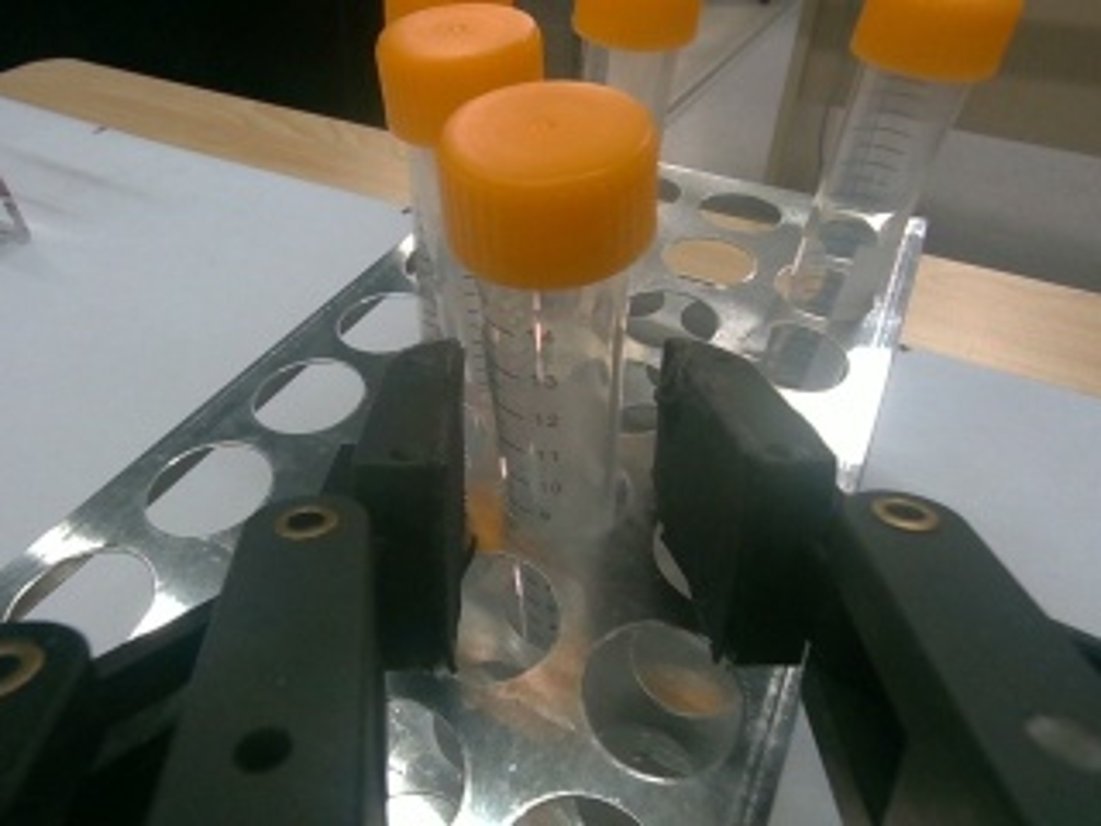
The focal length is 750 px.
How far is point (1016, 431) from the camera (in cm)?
22.4
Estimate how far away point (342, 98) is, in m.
1.35
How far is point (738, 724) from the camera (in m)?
0.09
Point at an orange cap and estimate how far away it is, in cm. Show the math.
Pixel: (548, 149)
Edges: (442, 185), (655, 185)
Span in the image = 655 − 442 = 213 px
Real span ≈ 1.9 cm
Depth = focal length × real span / span in the image = 750 × 1.9 / 213 = 6.7 cm
